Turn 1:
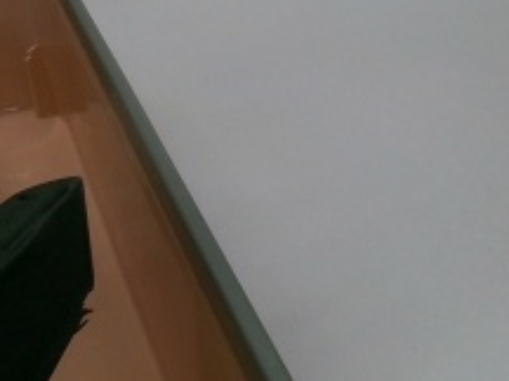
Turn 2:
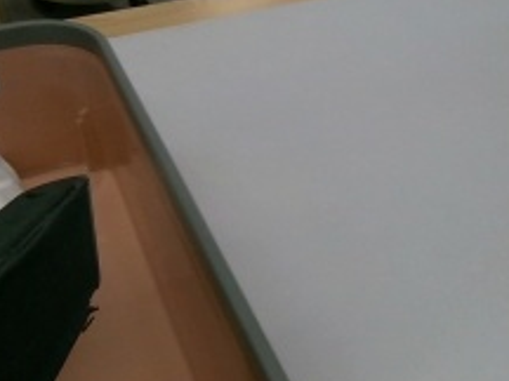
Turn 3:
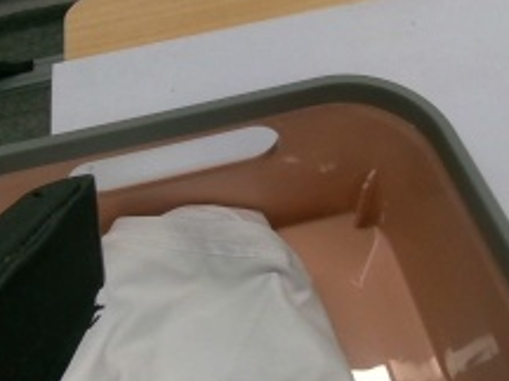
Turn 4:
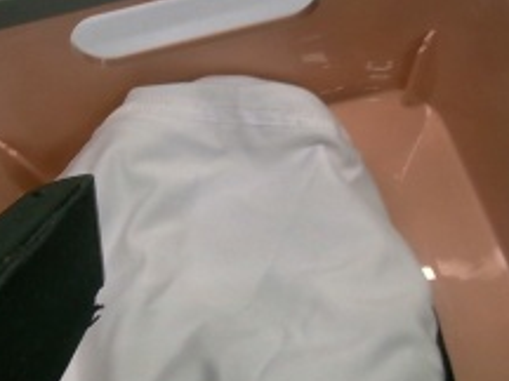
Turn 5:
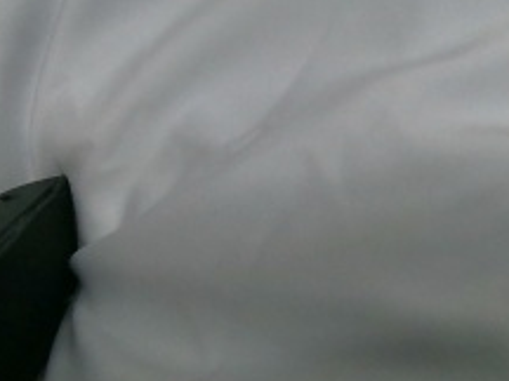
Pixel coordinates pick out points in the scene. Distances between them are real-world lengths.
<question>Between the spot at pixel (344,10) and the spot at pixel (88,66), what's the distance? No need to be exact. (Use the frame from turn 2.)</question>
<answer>About 29 cm</answer>
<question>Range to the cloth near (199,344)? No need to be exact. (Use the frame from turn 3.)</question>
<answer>About 18 cm</answer>
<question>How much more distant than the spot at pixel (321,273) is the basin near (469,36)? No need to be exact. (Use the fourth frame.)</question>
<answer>About 3 cm</answer>
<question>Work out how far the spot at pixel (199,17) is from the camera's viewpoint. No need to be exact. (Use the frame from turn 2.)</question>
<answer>About 50 cm</answer>
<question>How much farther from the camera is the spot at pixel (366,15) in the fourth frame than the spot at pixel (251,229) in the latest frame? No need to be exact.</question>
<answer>10 cm</answer>
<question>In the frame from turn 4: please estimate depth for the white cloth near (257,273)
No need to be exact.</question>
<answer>About 14 cm</answer>
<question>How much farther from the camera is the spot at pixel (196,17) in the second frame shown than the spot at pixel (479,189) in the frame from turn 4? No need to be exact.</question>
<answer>30 cm</answer>
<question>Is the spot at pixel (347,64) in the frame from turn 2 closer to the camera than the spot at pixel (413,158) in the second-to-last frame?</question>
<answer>No</answer>
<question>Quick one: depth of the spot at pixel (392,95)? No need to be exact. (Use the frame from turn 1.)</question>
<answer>About 32 cm</answer>
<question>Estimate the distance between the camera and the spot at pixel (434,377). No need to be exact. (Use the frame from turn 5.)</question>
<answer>About 7 cm</answer>
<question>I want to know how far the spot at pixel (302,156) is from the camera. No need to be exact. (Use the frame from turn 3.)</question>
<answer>About 22 cm</answer>
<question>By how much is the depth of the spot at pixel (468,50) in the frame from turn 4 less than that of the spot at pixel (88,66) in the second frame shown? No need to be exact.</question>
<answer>8 cm</answer>
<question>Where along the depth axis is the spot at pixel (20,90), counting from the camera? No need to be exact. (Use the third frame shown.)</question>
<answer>About 118 cm</answer>
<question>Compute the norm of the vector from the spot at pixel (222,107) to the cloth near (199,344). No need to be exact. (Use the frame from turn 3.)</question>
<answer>About 8 cm</answer>
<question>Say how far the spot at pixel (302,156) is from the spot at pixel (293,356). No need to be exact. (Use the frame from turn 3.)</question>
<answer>About 8 cm</answer>
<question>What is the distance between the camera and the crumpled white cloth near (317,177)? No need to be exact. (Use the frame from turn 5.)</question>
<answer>About 8 cm</answer>
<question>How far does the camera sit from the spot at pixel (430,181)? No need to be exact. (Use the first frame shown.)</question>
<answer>About 27 cm</answer>
